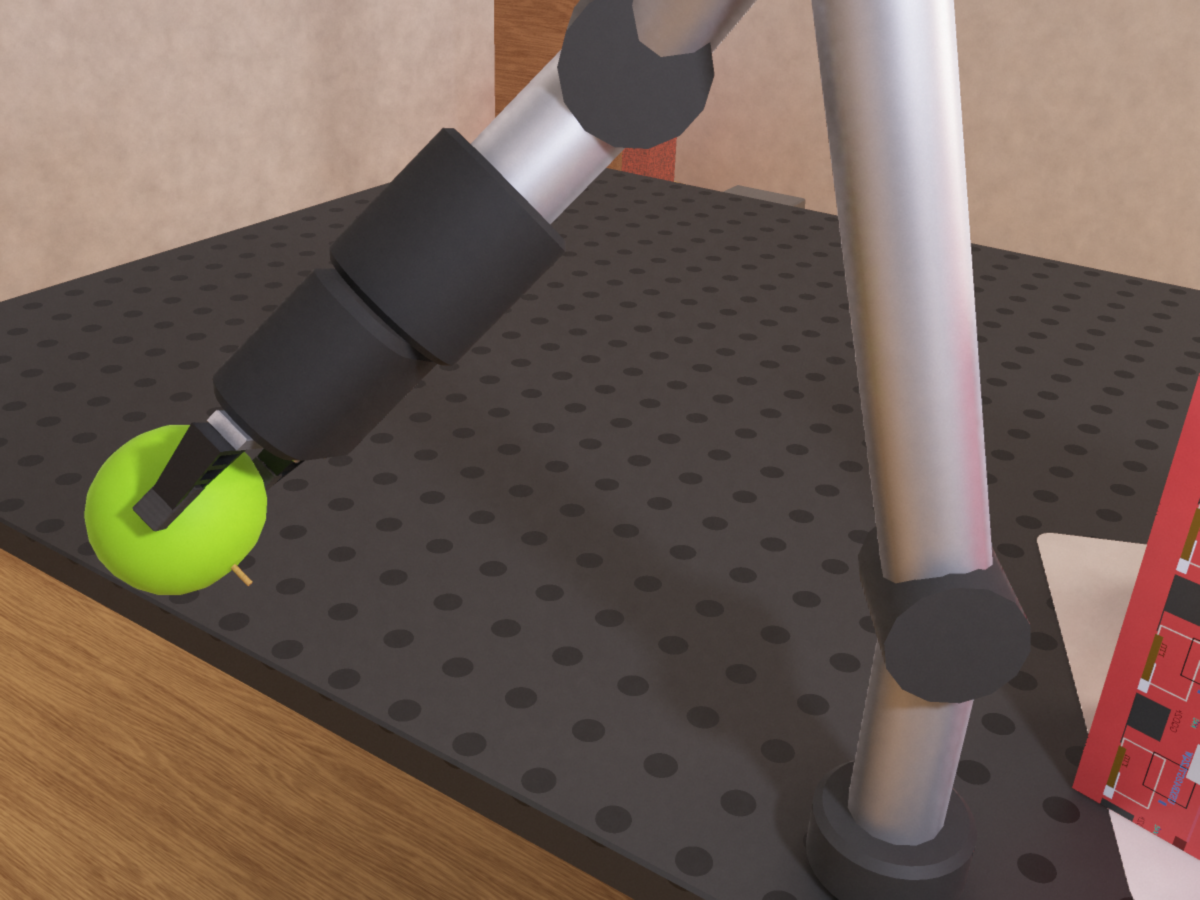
depth of the point at (537, 11)
Answer in inches. Just the number.
99.3
If you measured straight from the point at (877, 693) to the point at (895, 694) with a ruler, what would you get, in inches? Just the number.
0.5
From this vantage point, how far off is the point at (916, 23), in inches? Just the number.
14.1
Range to the point at (726, 285), in inches? Just the number.
49.3
How far back from the lens is the point at (877, 693), in inches? Just the number.
19.7
The point at (1112, 753) or the point at (895, 694), farther from camera?
point at (1112, 753)
Where along the depth axis is the point at (970, 198), counting from the camera, in inches? Just the number.
139.7
